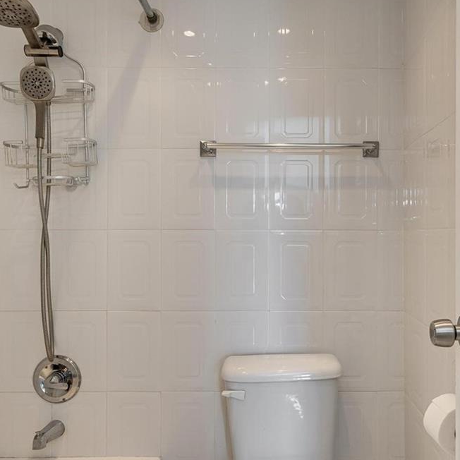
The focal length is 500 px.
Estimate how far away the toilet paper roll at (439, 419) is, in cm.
111.2
